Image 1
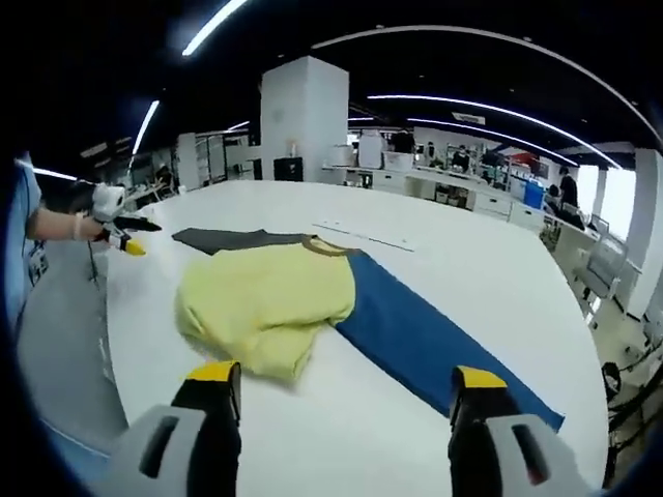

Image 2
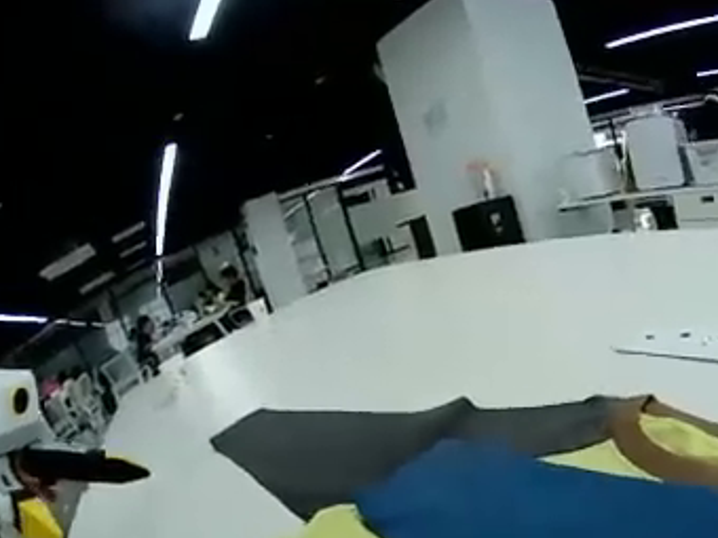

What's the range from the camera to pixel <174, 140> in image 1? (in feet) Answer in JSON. {"estimate_ft": 12.8}
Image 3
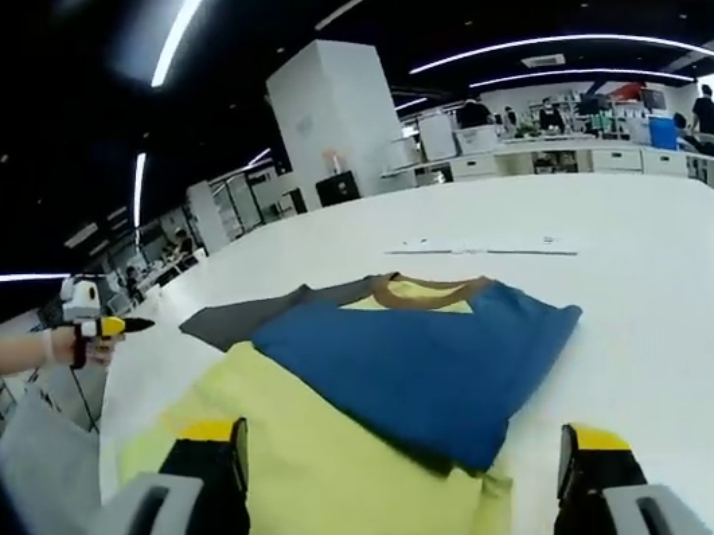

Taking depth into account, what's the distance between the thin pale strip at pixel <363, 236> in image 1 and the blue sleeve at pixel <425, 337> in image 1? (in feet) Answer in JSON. {"estimate_ft": 1.1}
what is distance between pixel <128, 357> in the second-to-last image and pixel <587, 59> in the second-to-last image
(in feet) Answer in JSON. {"estimate_ft": 21.1}
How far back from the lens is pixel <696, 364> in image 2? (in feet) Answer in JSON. {"estimate_ft": 0.9}
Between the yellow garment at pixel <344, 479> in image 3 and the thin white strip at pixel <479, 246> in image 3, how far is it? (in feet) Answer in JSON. {"estimate_ft": 1.1}
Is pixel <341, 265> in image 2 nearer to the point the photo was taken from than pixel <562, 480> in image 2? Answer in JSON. {"estimate": false}
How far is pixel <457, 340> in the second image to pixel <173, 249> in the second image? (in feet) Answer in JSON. {"estimate_ft": 20.6}
